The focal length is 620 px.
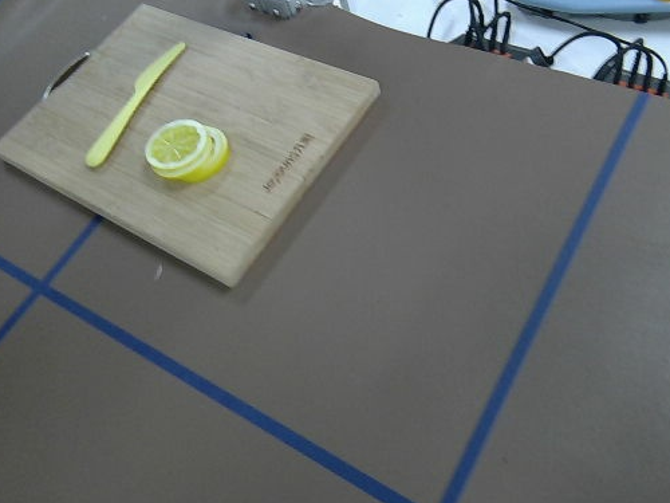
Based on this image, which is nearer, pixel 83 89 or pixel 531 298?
pixel 531 298

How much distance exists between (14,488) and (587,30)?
0.719m

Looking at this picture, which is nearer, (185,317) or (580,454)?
(580,454)

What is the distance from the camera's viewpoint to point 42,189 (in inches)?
24.71

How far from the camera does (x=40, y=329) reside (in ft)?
1.775

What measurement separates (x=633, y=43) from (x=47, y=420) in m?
0.638

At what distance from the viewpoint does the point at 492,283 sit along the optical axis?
469mm

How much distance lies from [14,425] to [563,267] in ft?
1.448

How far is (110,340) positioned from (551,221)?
37.0cm

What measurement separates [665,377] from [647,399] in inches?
0.79

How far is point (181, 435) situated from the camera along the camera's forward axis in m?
0.464

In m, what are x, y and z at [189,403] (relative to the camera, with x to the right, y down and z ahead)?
(-0.109, 0.113, 0.475)

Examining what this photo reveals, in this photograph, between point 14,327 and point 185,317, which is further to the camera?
point 14,327

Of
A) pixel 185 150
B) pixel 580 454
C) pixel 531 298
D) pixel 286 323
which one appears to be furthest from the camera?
pixel 185 150

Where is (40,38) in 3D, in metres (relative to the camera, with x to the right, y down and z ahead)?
(-0.357, -0.259, 0.765)

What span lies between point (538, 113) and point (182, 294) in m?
0.347

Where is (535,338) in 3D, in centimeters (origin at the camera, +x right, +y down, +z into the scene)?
(14.4, 6.3, 44.0)

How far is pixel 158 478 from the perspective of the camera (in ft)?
1.479

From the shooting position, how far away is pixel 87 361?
514 millimetres

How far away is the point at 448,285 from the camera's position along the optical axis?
476mm

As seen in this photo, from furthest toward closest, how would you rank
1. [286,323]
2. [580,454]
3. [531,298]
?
[286,323] > [531,298] > [580,454]

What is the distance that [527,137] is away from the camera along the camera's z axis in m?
0.531

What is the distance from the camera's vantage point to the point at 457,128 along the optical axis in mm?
553
